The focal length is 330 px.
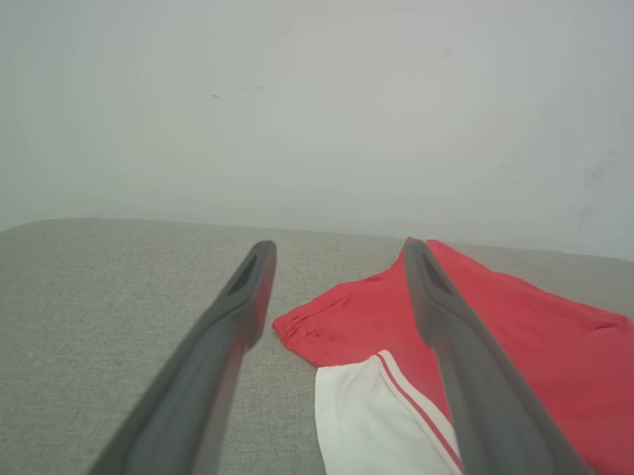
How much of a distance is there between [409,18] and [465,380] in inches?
24.93

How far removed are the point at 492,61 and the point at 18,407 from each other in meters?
0.770

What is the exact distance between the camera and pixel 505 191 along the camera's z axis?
26.89 inches

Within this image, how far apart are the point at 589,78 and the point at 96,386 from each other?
888 millimetres

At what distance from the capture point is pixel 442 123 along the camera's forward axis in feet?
2.005

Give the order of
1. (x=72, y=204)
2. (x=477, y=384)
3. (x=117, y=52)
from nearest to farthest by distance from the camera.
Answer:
(x=477, y=384) < (x=117, y=52) < (x=72, y=204)

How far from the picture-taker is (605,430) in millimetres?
223

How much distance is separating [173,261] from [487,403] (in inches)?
15.53

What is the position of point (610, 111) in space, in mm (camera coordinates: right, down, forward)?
(624, -270, 595)

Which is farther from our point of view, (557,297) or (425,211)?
(425,211)

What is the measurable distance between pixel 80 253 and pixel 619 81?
38.40 inches

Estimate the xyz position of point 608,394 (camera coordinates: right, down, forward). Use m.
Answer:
(0.254, 0.139, 0.250)

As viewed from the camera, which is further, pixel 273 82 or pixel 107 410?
pixel 273 82

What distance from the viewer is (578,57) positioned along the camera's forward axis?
0.548 meters

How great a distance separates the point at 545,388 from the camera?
10.01 inches

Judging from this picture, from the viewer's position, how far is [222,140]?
0.623 m

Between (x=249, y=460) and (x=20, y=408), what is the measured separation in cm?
16.2

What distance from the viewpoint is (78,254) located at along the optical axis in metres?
0.397

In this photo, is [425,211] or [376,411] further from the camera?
[425,211]

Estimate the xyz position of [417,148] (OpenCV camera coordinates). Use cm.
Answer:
(20.5, -18.4, 63.4)

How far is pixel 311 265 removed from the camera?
409 mm

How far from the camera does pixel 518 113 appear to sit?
60.0 cm

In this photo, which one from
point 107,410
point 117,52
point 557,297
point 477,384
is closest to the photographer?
point 477,384
